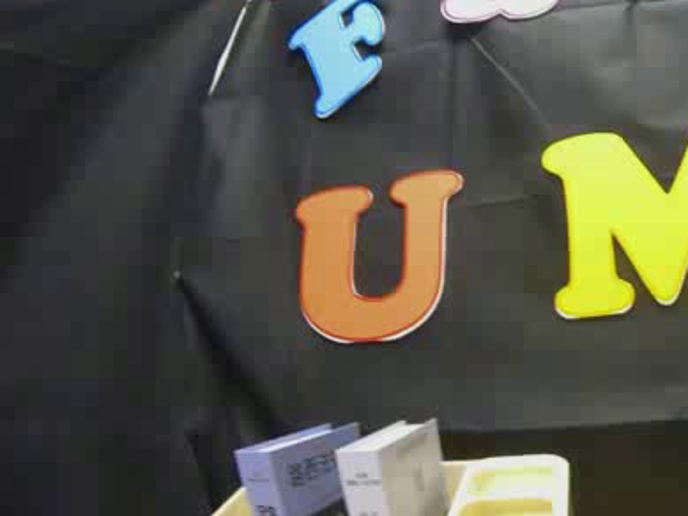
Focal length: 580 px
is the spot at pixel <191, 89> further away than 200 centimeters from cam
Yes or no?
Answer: No
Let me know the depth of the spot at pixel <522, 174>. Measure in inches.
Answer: The spot at pixel <522, 174> sits about 31.3 inches away.
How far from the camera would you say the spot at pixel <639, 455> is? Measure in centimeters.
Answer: Roughly 60.9 centimeters from the viewpoint.
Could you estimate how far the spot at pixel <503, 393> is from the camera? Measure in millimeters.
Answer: It's about 736 millimeters away.
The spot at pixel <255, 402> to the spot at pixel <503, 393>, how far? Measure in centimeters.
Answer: Just about 46.1 centimeters.
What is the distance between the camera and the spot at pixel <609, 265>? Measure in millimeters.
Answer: It's about 690 millimeters away.
